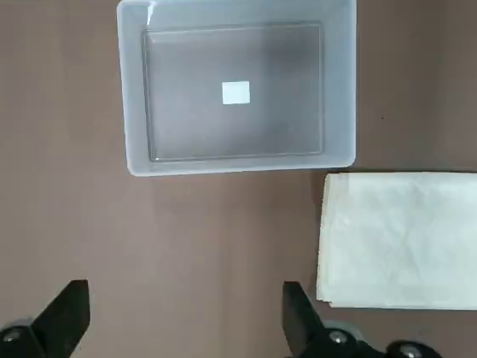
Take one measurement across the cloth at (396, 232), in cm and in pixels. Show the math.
Physical size ≈ 24.1 cm
Endpoints: (396, 173), (396, 308)
Apparent size = 308 − 173 = 135 px
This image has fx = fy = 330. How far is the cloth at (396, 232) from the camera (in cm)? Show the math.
Depth = focal length × physical size / apparent size = 330 × 24.1 / 135 = 58.9 cm
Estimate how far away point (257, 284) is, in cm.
59.6
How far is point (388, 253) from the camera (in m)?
0.575
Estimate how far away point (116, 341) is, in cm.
61.4
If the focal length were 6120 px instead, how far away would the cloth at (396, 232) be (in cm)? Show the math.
Depth = focal length × physical size / apparent size = 6120 × 24.1 / 135 = 1092.5 cm
